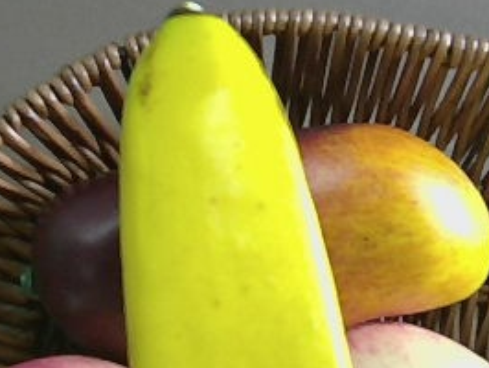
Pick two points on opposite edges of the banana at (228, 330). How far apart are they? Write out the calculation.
Real span ≈ 3.6 cm
Endpoints: (129, 340), (340, 320)
Span in pixels = √((340 - 129)² + (340 - 320)²) = 212 px
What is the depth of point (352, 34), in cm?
23.0
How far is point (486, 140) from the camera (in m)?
0.248
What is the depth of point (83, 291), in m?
0.217
